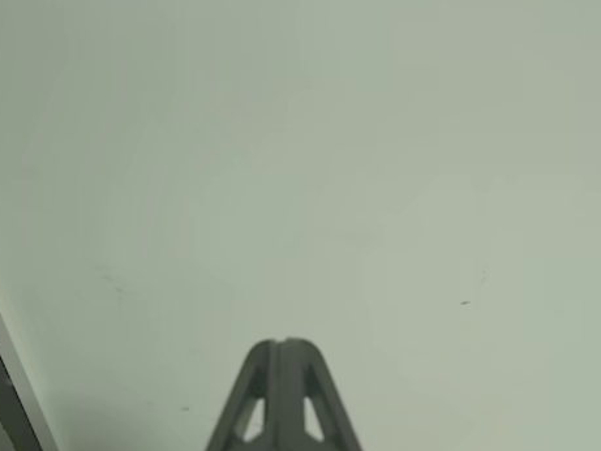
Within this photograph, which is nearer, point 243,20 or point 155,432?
point 243,20

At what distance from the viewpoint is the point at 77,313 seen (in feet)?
2.26

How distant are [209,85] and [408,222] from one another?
0.23 meters

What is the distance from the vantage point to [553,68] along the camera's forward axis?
1.911 feet

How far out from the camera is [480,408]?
0.71 m

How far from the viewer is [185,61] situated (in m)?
0.59

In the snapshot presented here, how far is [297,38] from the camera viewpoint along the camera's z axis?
58.2 centimetres

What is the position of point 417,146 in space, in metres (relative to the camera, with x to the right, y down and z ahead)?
(0.111, -0.072, 0.614)

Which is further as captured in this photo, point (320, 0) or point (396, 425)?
point (396, 425)

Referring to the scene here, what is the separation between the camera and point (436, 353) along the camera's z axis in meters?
0.69

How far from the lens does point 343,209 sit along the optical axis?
0.64m

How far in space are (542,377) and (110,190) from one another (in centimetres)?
50.3

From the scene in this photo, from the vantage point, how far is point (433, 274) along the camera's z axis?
65.9 cm

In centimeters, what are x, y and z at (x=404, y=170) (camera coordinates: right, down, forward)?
(10.1, -5.1, 62.3)

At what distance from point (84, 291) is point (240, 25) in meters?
0.32

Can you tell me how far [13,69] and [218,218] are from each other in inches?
9.04

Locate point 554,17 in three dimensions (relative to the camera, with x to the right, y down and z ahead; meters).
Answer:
(0.214, -0.172, 0.567)

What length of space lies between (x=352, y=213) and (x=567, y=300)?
9.58 inches

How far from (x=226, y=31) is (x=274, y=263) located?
0.739ft

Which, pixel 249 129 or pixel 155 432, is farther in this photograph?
pixel 155 432

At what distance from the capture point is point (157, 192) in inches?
24.99
